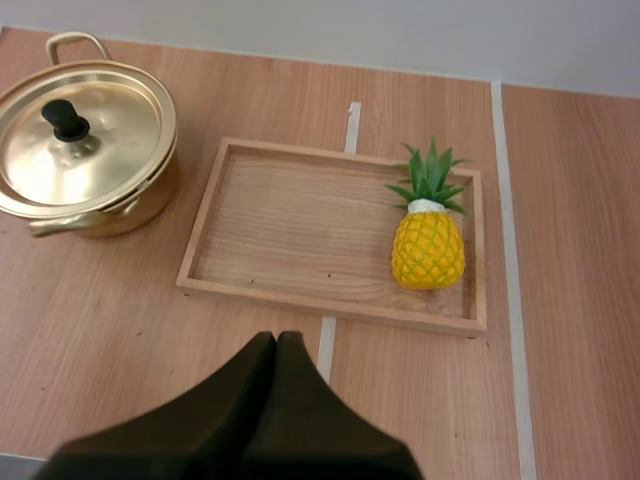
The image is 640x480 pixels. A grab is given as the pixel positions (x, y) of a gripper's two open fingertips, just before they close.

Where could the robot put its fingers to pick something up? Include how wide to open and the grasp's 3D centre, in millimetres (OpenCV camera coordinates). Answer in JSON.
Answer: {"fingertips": [[382, 221], [464, 217]], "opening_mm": 72, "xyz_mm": [87, -21, 335]}

